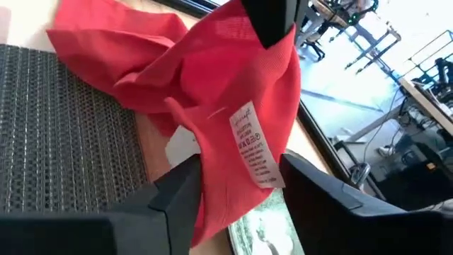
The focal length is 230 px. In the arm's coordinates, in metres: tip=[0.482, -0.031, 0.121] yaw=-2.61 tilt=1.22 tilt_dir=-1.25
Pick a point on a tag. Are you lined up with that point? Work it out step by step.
Tag: at (255, 144)
Spot straight below the gripper: (248, 167)
Offset right in the picture ≈ -0.004 m
Offset up in the picture ≈ 0.001 m
Picture right, in the arm's axes = (cos(yaw), sin(yaw)) = (cos(-2.61), sin(-2.61)) = (-0.862, -0.507)
Picture up, in the arm's axes = (-sin(yaw), cos(yaw)) = (0.507, -0.862)
Move = offset right × picture right + offset up × picture up = -0.004 × (-0.862, -0.507) + 0.001 × (0.507, -0.862) = (0.004, 0.001) m
New position = tip + move = (0.482, -0.031) + (0.004, 0.001) = (0.486, -0.030) m
Length of the move = √(0.004² + 0.001²) = 0.004 m
Lined up (within 0.02 m)? 0.004 < 0.02, so yes
